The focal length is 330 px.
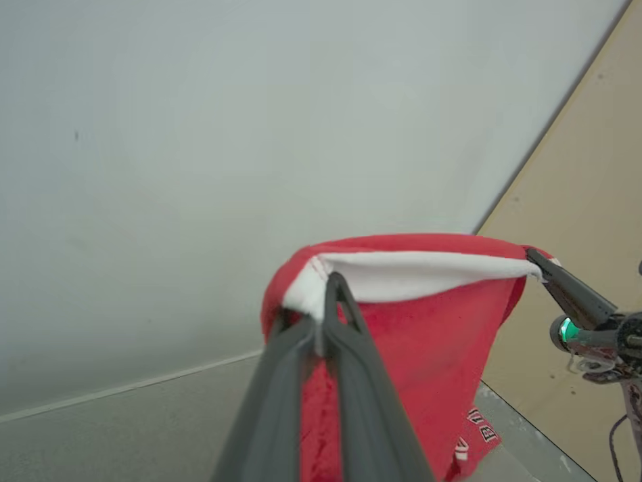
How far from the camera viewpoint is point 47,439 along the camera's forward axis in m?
0.310

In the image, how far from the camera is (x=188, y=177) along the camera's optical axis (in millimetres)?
413

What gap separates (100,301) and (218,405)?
21.5 centimetres

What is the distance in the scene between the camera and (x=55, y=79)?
0.919 feet

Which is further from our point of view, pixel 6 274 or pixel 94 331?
pixel 94 331

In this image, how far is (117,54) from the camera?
294 millimetres

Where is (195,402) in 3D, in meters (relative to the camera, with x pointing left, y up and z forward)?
(0.161, -0.206, 0.419)

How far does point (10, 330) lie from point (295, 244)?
1.358 ft

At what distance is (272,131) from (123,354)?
0.414m

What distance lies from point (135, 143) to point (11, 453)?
1.073ft

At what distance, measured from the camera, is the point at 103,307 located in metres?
0.447

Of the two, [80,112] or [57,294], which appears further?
[57,294]

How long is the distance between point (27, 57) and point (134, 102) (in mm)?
93

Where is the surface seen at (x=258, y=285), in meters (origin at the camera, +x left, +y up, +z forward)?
(0.112, -0.078, 0.592)

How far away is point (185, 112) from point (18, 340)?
371mm

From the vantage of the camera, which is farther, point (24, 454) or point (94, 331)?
point (94, 331)

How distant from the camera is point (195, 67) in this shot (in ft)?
1.111

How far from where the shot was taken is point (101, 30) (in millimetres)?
277

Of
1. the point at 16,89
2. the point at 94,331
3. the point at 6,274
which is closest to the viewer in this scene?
the point at 16,89

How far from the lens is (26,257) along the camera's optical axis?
360 millimetres

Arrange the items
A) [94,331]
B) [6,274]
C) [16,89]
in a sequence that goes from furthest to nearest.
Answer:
[94,331] → [6,274] → [16,89]

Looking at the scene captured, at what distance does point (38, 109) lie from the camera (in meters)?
0.287

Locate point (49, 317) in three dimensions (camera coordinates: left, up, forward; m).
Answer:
(0.356, -0.101, 0.413)
